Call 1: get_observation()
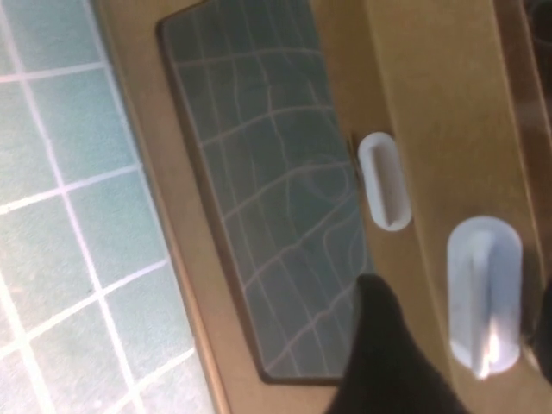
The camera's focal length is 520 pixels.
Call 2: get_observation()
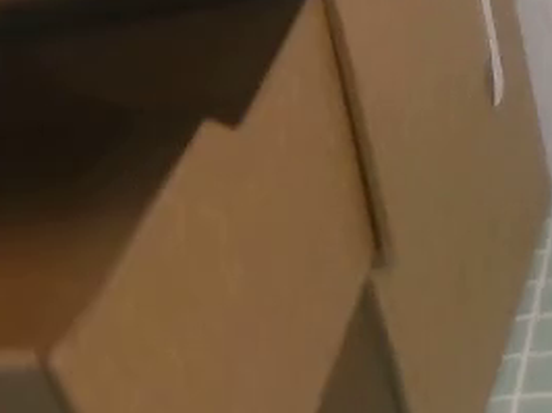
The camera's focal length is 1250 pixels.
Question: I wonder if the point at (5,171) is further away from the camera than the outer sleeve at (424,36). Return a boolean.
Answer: true

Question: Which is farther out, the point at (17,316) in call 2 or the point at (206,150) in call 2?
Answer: That would be the point at (17,316) in call 2.

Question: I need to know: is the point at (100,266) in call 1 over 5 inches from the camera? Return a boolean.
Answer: true

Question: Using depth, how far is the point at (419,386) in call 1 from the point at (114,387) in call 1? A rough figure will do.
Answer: Estimated: 7 inches.

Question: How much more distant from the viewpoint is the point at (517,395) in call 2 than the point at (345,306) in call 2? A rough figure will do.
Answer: Roughly 5 inches farther from the camera.

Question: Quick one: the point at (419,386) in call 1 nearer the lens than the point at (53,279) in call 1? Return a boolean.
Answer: true

